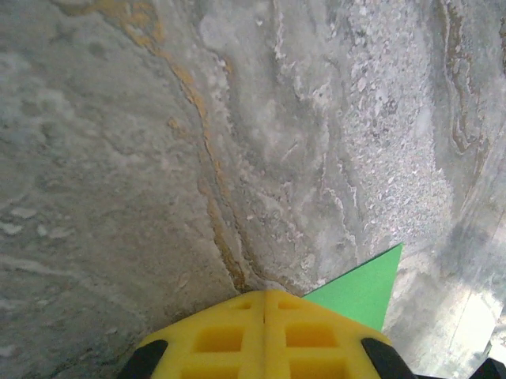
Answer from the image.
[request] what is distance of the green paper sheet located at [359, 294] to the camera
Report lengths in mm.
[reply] approximately 137 millimeters
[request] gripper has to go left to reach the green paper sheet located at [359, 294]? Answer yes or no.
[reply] no
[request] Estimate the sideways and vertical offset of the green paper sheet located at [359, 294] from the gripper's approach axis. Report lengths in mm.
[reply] right 44 millimeters and down 29 millimeters
